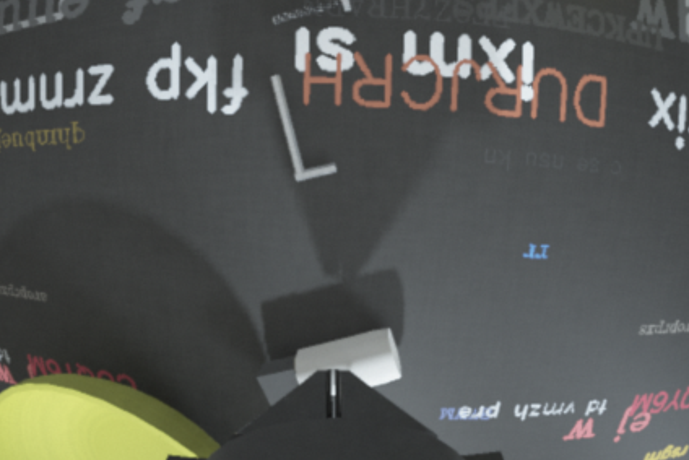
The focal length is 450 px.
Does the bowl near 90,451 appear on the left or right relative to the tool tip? left
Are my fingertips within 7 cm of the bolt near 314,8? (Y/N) N
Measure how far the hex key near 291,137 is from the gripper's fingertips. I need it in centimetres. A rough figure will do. 8
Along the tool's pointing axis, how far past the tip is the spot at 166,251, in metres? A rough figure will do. 0.03
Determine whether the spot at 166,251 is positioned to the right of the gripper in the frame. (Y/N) N
